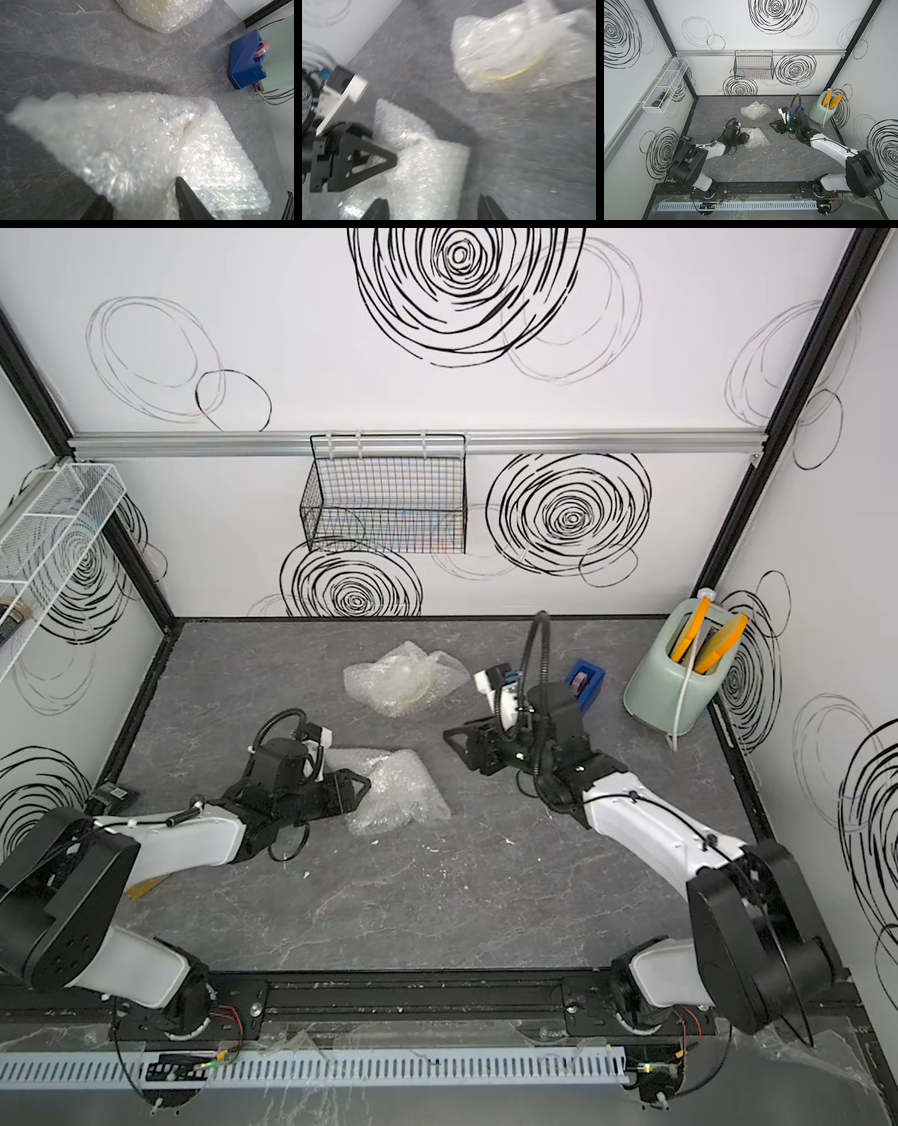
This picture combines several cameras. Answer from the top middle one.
Where's the bowl seen at (514, 72) relative to the claw, left or right?
Answer:
right
Range to the bowl seen at (514, 72)? (Unit: m) Roughly is fine.
Answer:
0.26
